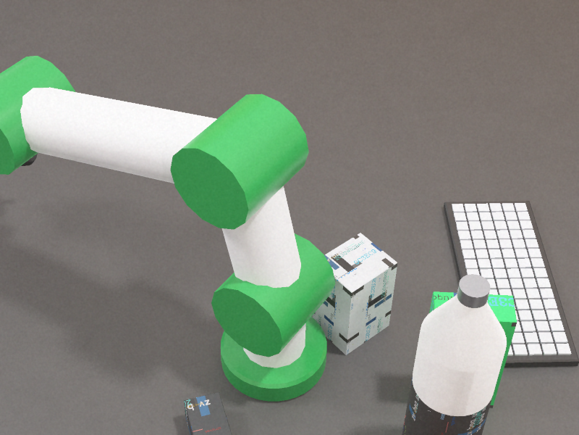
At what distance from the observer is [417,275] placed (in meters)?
1.347

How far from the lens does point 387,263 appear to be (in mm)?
1192

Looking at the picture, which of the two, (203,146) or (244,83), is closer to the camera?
(203,146)

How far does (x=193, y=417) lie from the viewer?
1.128m

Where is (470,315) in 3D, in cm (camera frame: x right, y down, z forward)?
(17.6, 9.5, 92.6)

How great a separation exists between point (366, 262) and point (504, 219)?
316 mm

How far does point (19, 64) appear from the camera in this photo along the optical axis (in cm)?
116.4

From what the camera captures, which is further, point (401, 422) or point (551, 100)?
point (551, 100)

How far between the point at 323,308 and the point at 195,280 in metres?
0.204

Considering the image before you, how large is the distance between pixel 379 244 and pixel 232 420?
36.4 cm

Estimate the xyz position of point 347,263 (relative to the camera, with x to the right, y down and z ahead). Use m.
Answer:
(0.072, 0.058, 1.191)

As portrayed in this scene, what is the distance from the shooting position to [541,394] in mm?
1205

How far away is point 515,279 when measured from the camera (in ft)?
4.337

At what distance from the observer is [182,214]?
1.429 meters

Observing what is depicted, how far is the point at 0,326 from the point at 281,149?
50.9cm

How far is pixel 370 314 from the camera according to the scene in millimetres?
1225

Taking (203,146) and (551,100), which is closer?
(203,146)
